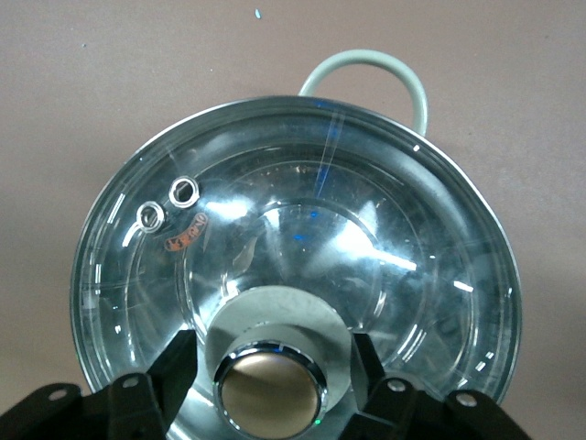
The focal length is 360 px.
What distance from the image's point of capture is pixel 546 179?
11.76 inches

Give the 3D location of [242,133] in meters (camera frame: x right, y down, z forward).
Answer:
(-0.027, -0.045, 0.176)

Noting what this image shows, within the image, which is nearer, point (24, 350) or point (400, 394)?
point (400, 394)

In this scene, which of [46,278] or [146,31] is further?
[46,278]

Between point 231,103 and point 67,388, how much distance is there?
0.129 meters

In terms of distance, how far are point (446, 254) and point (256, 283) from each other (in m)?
0.095

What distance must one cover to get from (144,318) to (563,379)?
0.363 m

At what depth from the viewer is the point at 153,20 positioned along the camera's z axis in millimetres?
306

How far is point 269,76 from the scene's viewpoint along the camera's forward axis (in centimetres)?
30.5

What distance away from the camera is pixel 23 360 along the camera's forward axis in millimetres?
366

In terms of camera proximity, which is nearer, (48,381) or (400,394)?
(400,394)

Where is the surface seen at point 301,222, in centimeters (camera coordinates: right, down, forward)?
(0.3, -0.1, 17.6)

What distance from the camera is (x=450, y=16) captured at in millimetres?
286

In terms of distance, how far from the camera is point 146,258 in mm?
190

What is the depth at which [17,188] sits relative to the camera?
13.39 inches

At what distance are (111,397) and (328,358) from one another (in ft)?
0.257

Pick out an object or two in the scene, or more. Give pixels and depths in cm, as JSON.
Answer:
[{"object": "lid", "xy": [320, 211], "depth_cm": 17.6}, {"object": "brass knob", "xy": [268, 389], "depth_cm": 12.8}]

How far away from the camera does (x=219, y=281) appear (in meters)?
0.180
